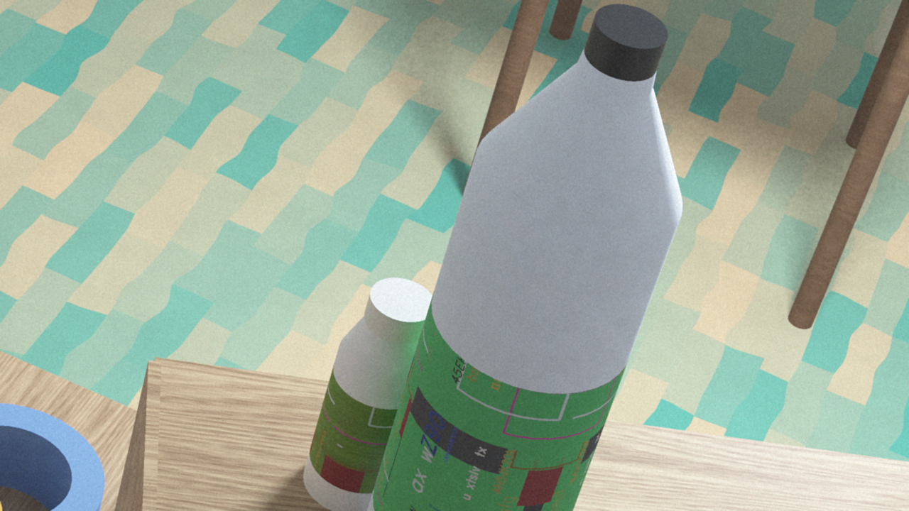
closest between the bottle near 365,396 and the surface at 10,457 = bottle near 365,396
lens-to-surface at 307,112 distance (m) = 3.07
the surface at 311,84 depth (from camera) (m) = 3.12
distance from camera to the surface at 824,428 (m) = 2.85
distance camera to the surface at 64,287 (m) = 2.74
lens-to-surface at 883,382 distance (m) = 2.94
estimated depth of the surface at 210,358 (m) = 2.71
